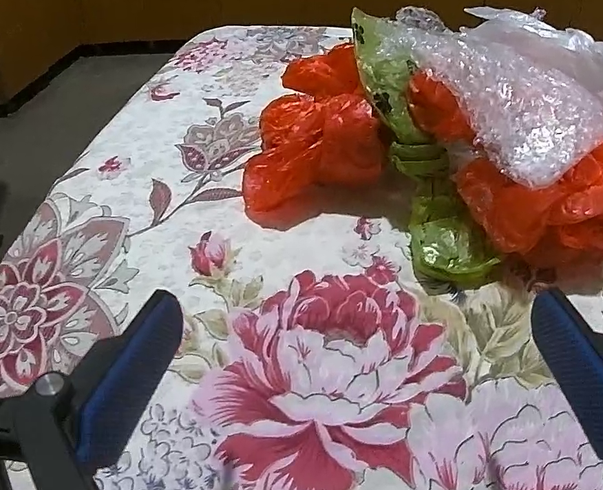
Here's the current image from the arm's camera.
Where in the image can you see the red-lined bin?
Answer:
red-lined bin not visible
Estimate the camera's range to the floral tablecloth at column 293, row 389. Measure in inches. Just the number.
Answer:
7.3
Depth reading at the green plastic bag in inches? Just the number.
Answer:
8.7
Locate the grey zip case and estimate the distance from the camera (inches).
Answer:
not found
